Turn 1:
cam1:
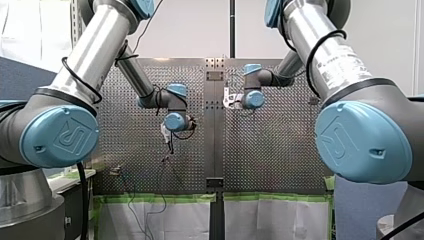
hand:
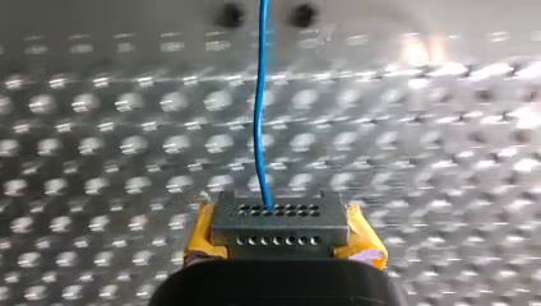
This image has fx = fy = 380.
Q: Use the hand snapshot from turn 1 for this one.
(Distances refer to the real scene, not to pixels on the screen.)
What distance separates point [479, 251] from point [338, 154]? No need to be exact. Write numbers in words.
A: nine centimetres
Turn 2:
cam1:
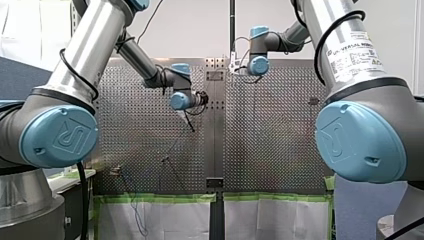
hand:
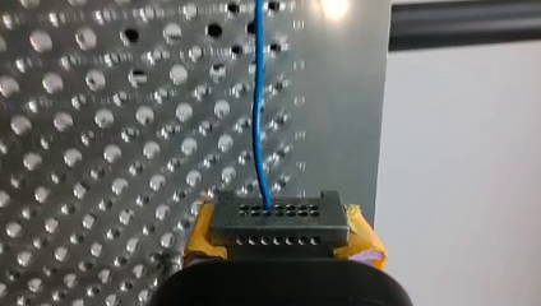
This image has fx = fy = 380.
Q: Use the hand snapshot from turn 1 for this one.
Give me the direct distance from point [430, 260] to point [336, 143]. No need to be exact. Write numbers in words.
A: eight centimetres
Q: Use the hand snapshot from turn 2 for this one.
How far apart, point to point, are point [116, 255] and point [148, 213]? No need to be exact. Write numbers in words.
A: three centimetres
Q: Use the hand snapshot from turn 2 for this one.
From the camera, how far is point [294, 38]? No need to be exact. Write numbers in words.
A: twenty centimetres
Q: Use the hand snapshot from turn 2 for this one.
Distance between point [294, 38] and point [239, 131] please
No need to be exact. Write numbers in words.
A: six centimetres
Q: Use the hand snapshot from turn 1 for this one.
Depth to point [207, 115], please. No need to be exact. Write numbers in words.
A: eighteen centimetres
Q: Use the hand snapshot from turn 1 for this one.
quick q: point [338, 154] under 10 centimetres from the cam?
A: no
